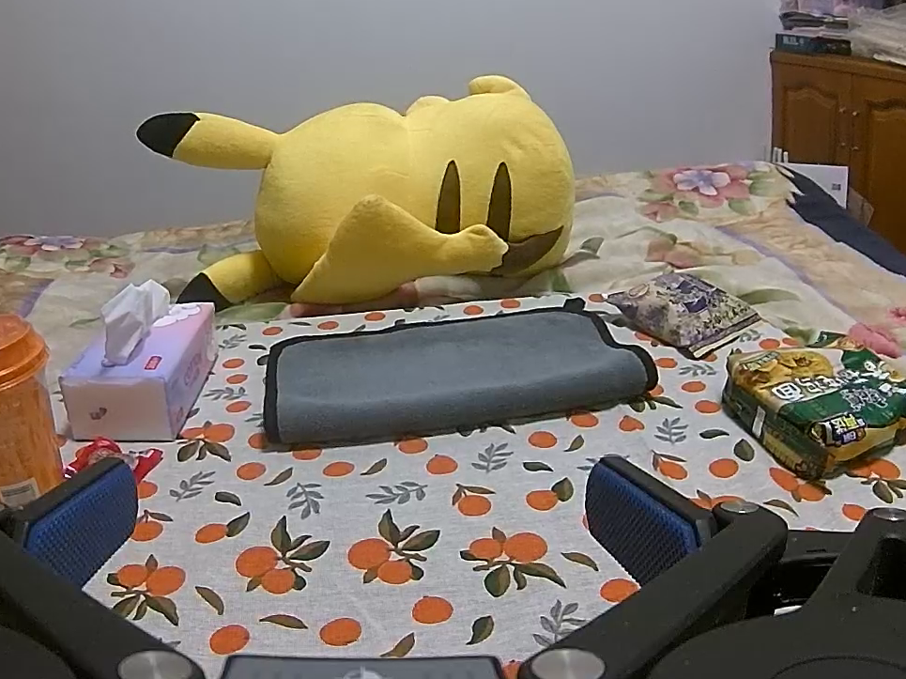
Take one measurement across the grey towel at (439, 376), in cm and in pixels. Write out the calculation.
Real size ≈ 29.8 cm
Endpoints: (264, 400), (643, 349)
Apparent size = √((643 − 264)² + (400 − 349)²) = 382 px
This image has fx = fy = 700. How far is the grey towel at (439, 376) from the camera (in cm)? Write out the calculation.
Depth = focal length × real size ÷ apparent size = 700 × 29.8 ÷ 382 = 54.6 cm
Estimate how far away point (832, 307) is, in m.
0.666
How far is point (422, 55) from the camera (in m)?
1.765
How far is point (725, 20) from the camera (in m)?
1.742
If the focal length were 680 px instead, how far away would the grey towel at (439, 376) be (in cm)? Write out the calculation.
Depth = focal length × real size ÷ apparent size = 680 × 29.8 ÷ 382 = 53.0 cm
